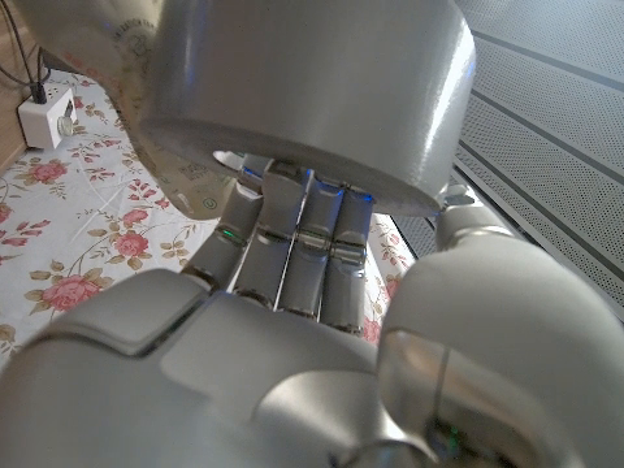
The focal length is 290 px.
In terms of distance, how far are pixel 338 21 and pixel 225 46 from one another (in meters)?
0.03

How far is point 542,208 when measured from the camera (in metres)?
1.12

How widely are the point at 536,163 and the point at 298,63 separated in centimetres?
141.7

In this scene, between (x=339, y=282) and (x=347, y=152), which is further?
(x=339, y=282)

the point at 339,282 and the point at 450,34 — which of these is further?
the point at 339,282

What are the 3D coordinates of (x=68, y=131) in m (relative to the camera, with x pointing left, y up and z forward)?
(0.517, 0.199, 0.620)

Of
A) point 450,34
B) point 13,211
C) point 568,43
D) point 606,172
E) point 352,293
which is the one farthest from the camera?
point 568,43

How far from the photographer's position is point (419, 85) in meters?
0.08

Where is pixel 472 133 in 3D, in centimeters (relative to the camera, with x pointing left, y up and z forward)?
(-82.0, 47.3, 149.3)

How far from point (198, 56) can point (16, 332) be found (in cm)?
45.5

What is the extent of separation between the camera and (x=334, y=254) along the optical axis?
0.392ft

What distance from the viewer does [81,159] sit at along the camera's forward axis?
0.60 meters

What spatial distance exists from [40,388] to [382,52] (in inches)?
3.74

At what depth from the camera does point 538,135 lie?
114.4cm

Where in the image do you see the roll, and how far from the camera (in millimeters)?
(307, 91), 71 millimeters

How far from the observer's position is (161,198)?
58.4 centimetres

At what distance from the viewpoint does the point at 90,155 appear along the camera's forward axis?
0.62 m

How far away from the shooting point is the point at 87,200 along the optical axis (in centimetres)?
52.5
